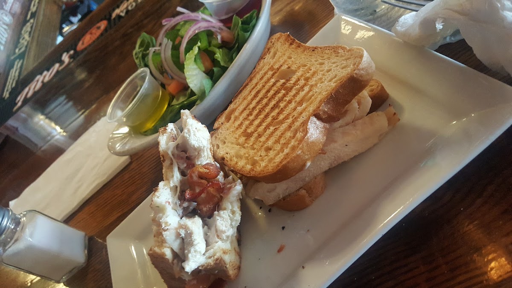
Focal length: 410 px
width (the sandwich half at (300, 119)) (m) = 0.088
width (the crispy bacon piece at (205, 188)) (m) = 0.026
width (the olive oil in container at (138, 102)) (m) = 0.049
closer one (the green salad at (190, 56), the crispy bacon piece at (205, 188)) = crispy bacon piece
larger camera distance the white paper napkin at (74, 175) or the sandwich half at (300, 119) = white paper napkin
